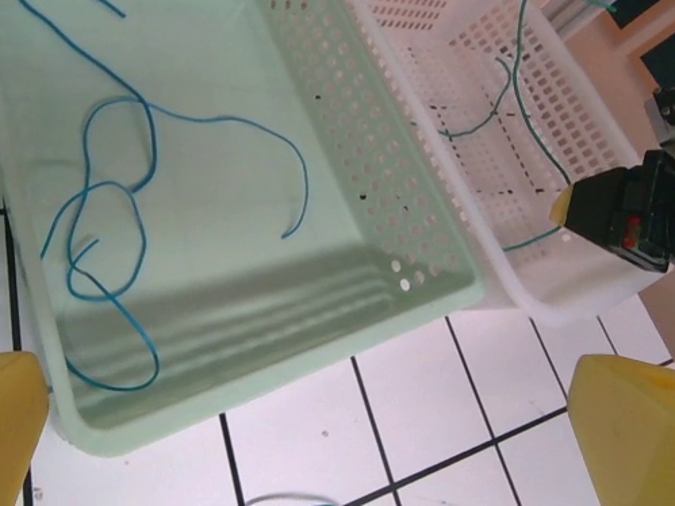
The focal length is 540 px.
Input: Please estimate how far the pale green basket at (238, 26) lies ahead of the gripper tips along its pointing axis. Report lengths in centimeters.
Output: Estimated 40.3 centimeters.
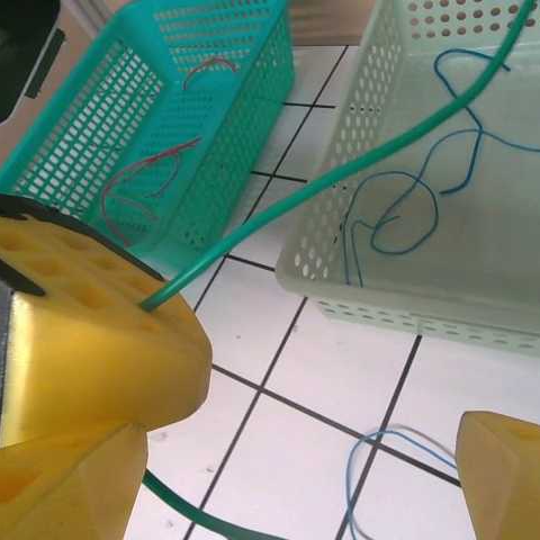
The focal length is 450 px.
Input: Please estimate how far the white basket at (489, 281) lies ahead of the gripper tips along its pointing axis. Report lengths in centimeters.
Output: Estimated 22.1 centimeters.
